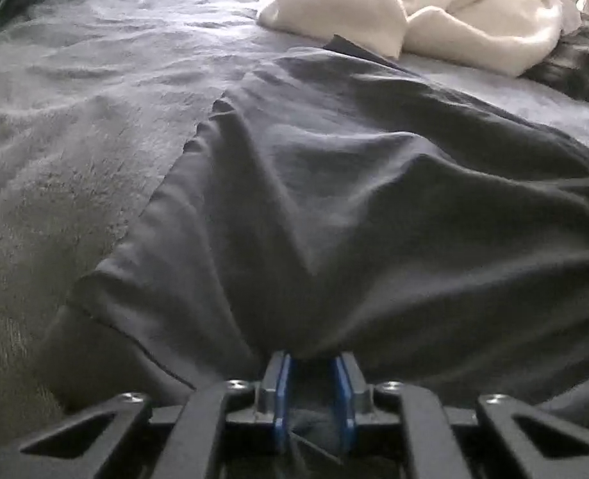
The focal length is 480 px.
> Is point (462, 18) more than 9in from where the picture was taken? Answer yes or no.
Yes.
> Is point (104, 340) more than 3in from where the picture was taken? Answer yes or no.
Yes.
> Is point (386, 218) more than 18in from where the picture was taken? Answer yes or no.
No.
> Is point (281, 166) more than 20in from where the picture was taken? Answer yes or no.
No.
> Is point (277, 250) more than 2.9in from where the picture was taken? Answer yes or no.
Yes.
> Is point (140, 138) more than 4in from where the picture was taken? Answer yes or no.
Yes.
> Quick one: depth of point (513, 128)? Reply in plain English.
The camera is separated from point (513, 128) by 10in.
